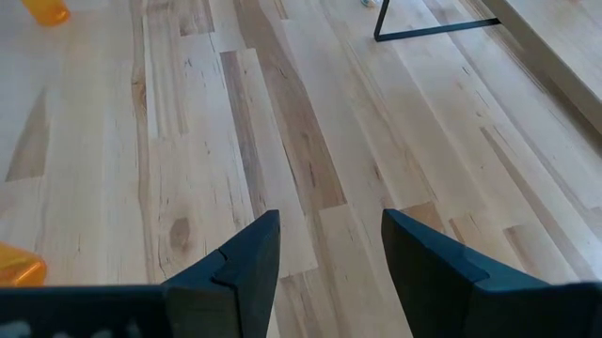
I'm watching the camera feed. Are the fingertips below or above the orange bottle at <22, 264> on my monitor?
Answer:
above
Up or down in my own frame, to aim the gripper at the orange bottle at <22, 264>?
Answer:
down
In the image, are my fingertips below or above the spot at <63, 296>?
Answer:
above
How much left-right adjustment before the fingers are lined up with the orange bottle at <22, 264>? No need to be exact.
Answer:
left: 0.23 m
